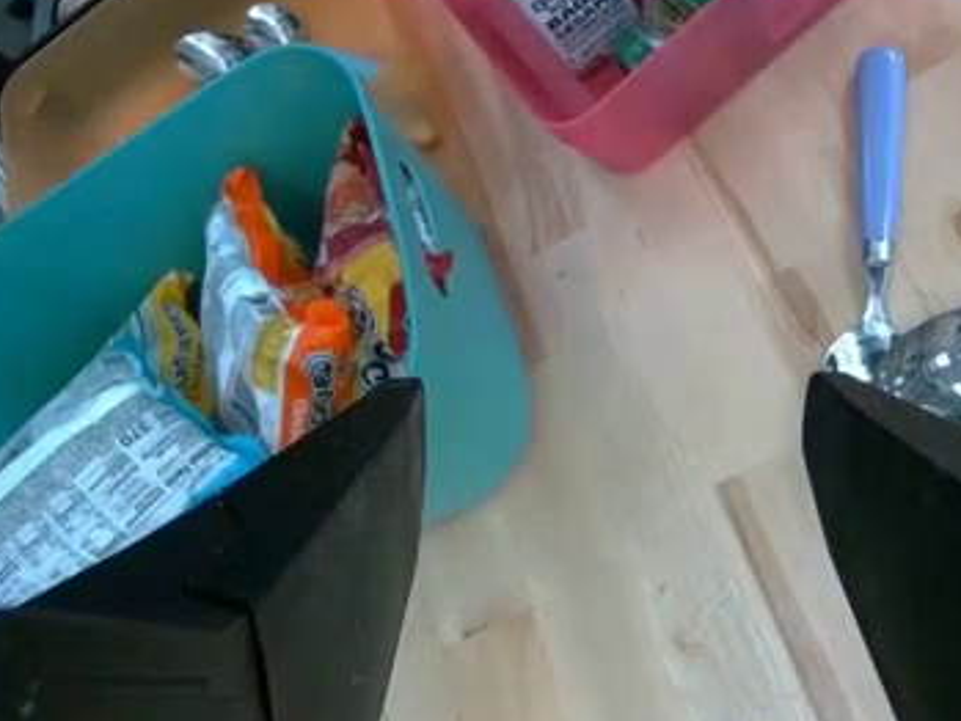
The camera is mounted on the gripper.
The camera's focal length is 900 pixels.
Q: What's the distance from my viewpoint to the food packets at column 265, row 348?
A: 0.342 m
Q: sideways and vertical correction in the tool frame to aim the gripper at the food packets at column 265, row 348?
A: left 0.119 m and down 0.091 m
